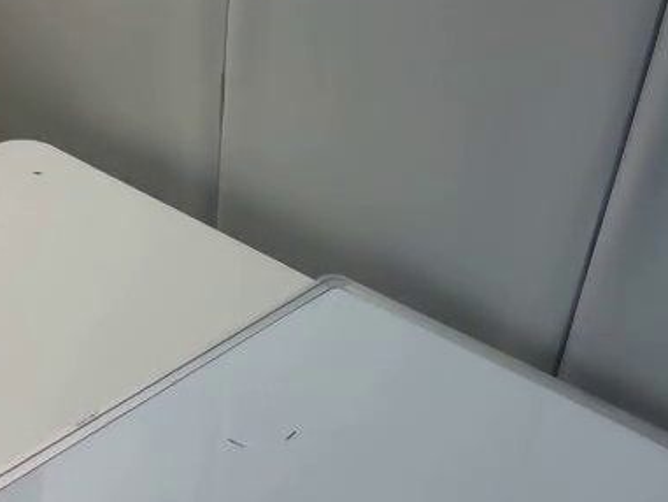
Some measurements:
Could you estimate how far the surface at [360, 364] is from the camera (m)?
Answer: Around 0.864 m.
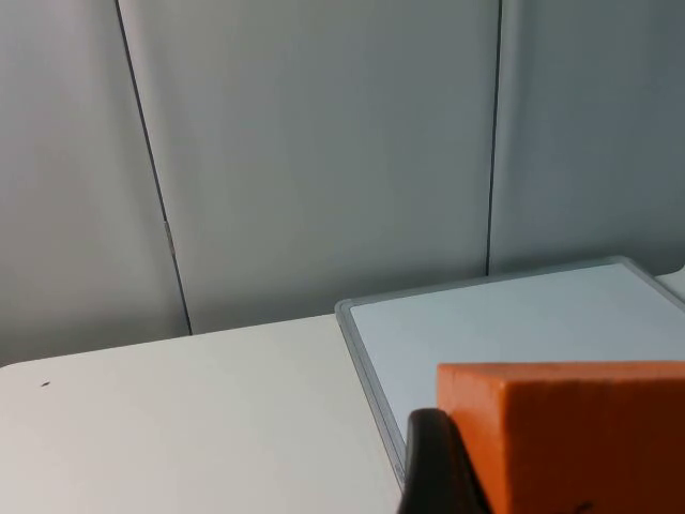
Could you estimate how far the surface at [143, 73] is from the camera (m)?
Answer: Around 0.698 m.
